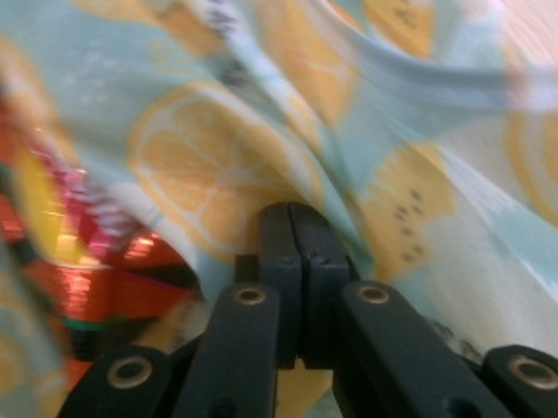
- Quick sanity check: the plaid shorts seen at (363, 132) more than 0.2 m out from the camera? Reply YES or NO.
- I don't see any plaid shorts in this image.
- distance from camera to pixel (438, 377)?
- roughly 0.053 m
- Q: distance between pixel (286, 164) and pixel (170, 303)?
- roughly 0.055 m
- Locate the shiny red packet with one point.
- (84, 262)
